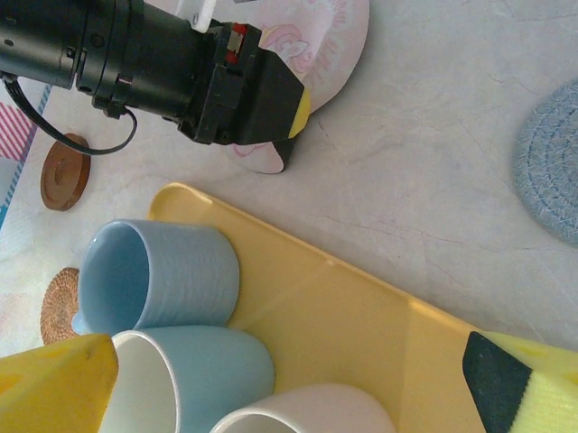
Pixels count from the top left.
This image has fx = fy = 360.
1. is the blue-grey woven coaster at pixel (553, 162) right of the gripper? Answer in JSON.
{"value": true}
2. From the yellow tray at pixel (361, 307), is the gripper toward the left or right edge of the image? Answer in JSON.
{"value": "left"}
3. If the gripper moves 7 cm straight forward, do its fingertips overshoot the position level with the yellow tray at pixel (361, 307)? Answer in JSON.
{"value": false}
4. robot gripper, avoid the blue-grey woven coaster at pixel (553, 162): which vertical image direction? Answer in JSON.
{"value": "down"}
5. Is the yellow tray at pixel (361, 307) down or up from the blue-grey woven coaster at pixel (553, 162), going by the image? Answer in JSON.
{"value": "down"}
